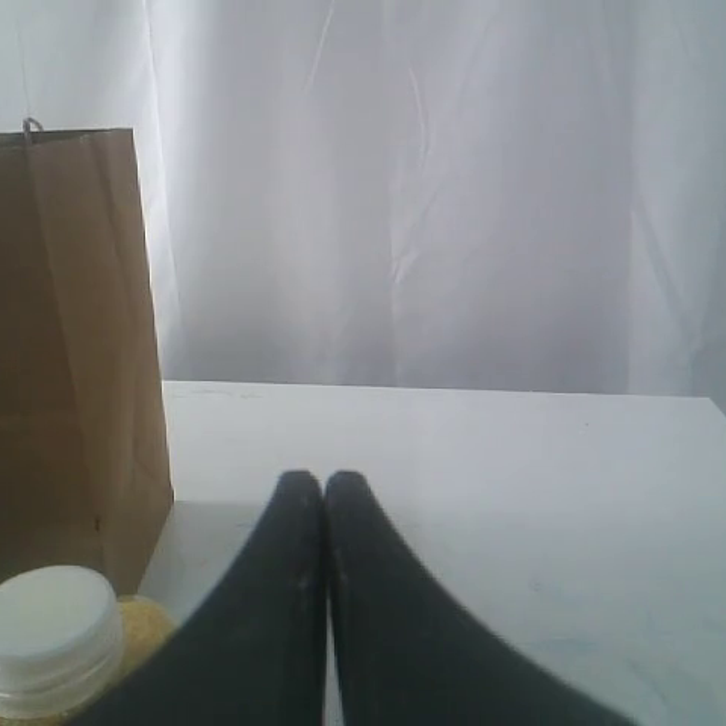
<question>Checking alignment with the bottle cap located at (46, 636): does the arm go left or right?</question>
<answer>Left for the bottle cap located at (46, 636).</answer>
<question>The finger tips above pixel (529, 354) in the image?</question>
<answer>No.</answer>
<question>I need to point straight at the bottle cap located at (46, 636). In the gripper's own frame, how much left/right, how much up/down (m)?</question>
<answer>It's 0.070 m to the left and 0.071 m down in the gripper's frame.</answer>
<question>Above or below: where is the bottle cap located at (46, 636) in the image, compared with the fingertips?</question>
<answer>In the image, the bottle cap located at (46, 636) is below the fingertips.</answer>
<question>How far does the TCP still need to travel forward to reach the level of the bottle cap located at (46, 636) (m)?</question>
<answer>The bottle cap located at (46, 636): 0.059 m.</answer>
